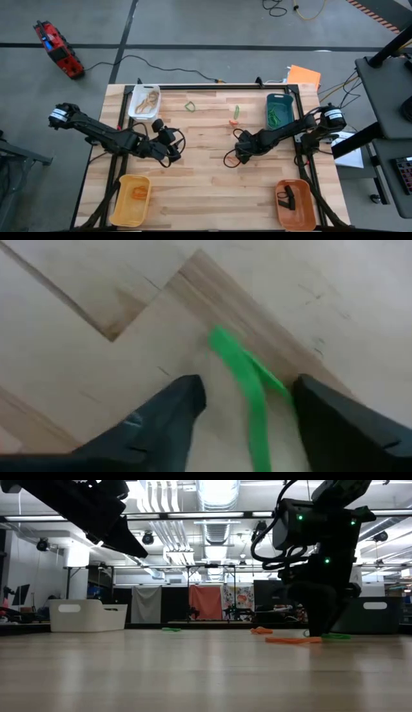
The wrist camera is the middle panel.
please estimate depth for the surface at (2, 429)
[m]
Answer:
0.101 metres
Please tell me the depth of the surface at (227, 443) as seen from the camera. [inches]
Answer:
4.3 inches
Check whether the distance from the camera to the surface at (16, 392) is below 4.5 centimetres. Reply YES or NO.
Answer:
NO
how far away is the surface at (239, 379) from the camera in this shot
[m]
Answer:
0.107 metres
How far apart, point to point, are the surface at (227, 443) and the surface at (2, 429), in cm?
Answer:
7.3 centimetres
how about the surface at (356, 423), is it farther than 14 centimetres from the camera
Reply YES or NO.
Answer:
NO
